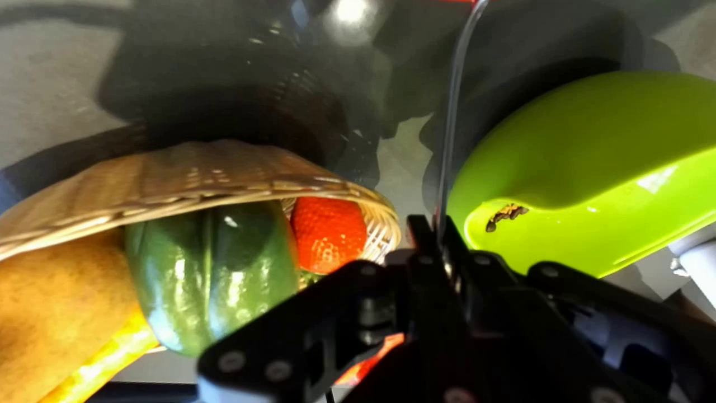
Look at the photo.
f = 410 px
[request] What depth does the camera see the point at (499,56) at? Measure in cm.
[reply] 22
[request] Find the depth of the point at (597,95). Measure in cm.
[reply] 21
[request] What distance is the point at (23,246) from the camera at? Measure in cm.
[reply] 14
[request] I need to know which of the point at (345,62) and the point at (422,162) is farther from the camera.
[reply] point at (422,162)
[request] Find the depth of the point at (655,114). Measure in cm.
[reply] 18
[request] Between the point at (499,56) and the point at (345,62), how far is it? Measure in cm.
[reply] 9
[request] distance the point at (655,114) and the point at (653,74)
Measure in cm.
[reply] 4
